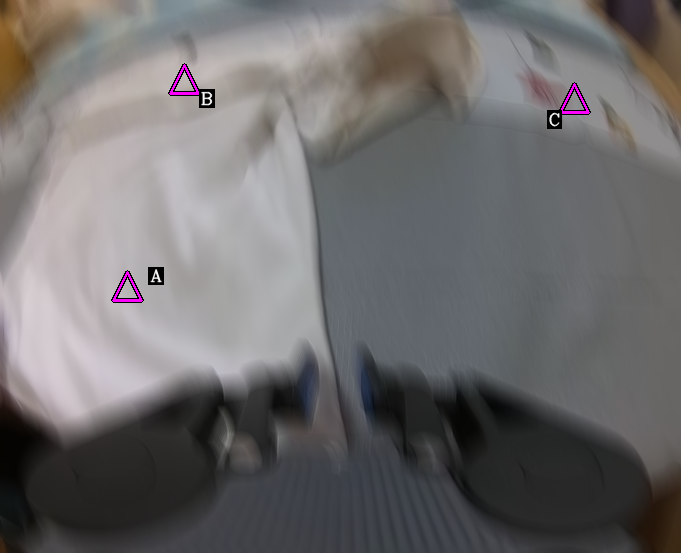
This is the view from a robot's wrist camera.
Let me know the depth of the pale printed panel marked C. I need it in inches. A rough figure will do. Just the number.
11
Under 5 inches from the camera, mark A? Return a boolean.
False
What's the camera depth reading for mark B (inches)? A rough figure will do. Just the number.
14
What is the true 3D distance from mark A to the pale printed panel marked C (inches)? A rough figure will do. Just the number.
23
